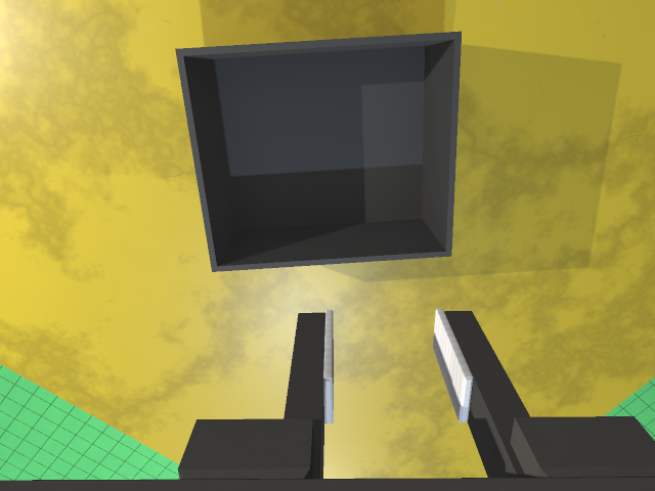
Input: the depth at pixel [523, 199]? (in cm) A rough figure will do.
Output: 40
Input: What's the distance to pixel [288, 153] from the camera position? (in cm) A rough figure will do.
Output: 38
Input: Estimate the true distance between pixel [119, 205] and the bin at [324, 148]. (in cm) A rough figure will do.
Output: 18
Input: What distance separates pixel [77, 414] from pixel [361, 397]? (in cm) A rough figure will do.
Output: 114
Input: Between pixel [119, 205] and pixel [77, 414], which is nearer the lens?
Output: pixel [119, 205]
